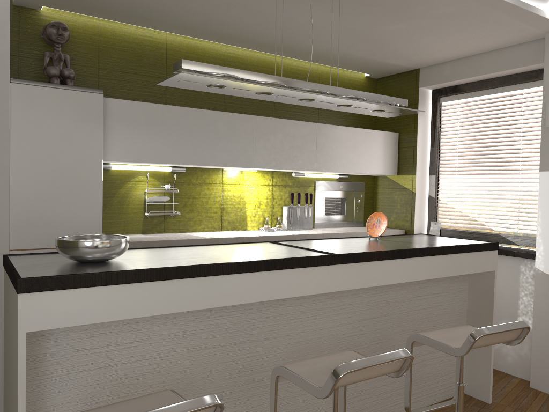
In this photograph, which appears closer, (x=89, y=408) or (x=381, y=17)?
(x=89, y=408)

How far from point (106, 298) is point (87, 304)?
0.24ft

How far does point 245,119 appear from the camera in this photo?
12.6 ft

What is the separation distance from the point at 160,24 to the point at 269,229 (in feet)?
6.16

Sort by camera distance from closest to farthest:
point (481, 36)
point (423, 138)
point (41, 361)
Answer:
point (41, 361), point (481, 36), point (423, 138)

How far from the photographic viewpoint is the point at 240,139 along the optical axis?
151 inches

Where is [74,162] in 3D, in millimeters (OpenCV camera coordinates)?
(-1271, -274, 3019)

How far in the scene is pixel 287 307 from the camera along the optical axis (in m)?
2.58

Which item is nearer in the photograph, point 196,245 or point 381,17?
point 196,245

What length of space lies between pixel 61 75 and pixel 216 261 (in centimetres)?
187

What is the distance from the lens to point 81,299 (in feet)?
5.88

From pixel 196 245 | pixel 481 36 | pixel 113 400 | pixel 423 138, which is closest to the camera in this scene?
pixel 113 400

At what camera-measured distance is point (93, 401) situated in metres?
2.03

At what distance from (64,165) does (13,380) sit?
1.51m

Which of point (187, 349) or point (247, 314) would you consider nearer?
point (187, 349)

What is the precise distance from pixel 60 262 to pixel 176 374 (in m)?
0.74

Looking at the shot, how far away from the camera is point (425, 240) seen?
337cm

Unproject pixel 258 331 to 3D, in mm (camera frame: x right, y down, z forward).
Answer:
(-83, 656, 2481)

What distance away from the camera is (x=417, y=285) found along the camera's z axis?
316 centimetres

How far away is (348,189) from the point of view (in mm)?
4911

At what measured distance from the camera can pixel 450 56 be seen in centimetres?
419

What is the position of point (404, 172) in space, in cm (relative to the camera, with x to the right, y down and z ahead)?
(131, -34, 479)

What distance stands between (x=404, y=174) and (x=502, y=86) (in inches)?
46.7
